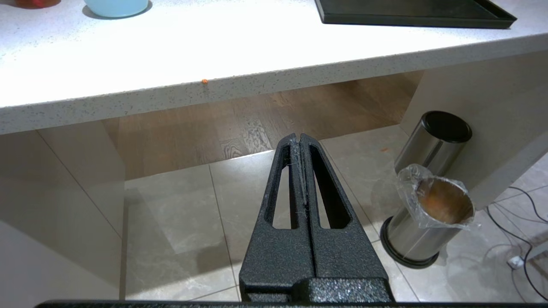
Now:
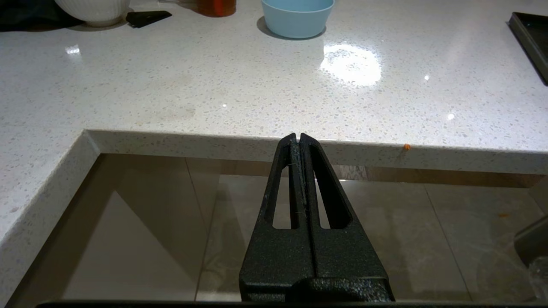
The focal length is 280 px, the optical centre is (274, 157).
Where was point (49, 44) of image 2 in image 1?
out of view
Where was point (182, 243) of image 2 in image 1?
[84, 247]
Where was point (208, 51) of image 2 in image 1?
[26, 39]
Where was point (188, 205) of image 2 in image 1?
[82, 210]
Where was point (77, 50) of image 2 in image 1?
out of view
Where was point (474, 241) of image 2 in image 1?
[366, 175]
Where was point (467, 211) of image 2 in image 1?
[357, 153]
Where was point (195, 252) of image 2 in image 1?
[109, 256]
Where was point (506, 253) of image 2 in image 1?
[390, 177]
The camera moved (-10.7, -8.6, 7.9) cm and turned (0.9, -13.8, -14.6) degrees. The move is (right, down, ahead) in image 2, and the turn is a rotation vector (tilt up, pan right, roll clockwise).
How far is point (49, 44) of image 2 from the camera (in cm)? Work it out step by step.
In image 1: out of view, so can't triangulate
Depth by eye ≈ 39.0 cm
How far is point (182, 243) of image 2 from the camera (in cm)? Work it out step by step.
In image 1: (84, 247)
Lens distortion: small
With the camera's turn undone = (84, 247) rotated by (-0.9, 13.8, 14.6) degrees = (155, 203)
Parallax in y = 203 − 243 = -40 px
Pixels from centre = 203 − 157 = 46 px
Depth = (focal length × move down − pixels from centre × move ahead) / parallax = (280 × (-8.6) − 46 × 7.9) / (-40) = (-2408 − 363.4) / (-40) = -2771.4 / (-40) = 69.3 cm
